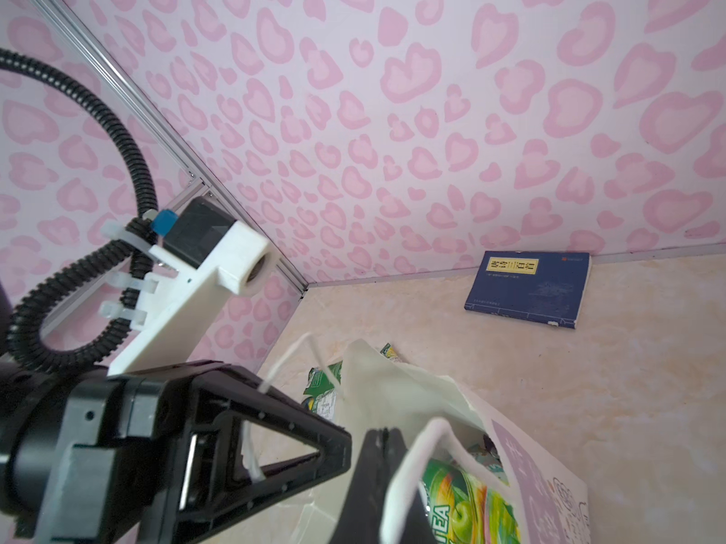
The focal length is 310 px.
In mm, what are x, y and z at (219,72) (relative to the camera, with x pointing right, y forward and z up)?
(-275, 606, 359)

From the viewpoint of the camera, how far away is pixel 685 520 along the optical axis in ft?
0.89

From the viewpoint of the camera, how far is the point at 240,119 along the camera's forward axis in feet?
2.18

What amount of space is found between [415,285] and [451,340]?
18.2 centimetres

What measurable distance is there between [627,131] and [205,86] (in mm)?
738

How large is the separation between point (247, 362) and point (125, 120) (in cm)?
62.4

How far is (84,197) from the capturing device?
66.2cm

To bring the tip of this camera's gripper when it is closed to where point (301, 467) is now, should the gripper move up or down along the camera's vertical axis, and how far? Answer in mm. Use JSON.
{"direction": "down", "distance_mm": 39}

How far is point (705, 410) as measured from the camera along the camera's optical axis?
310mm

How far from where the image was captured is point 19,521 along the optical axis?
13.0 centimetres

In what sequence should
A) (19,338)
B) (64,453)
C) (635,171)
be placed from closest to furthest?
(64,453), (19,338), (635,171)

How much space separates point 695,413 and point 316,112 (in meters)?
0.67

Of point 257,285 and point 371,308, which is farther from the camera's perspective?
point 371,308

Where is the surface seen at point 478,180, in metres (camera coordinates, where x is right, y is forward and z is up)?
(0.203, 0.524, 0.150)

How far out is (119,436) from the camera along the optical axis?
4.66 inches

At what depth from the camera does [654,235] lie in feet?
1.50

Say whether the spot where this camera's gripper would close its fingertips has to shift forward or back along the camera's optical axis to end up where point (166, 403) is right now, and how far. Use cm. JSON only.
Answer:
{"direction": "forward", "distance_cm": 3.3}

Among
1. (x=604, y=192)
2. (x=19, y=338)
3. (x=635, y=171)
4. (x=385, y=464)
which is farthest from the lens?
(x=604, y=192)

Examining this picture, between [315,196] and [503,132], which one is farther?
[315,196]

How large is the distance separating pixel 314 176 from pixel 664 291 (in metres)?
0.64

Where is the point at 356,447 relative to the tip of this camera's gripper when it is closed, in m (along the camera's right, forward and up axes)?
(-0.010, 0.210, -0.113)

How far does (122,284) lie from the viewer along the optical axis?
0.529 feet

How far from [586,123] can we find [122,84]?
899 millimetres

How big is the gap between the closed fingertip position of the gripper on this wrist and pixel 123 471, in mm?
97

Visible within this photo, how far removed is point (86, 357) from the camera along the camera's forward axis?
157 millimetres

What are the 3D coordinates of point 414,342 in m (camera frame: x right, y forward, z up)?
(0.102, 0.596, -0.131)

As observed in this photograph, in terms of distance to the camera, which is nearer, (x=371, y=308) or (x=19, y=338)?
(x=19, y=338)
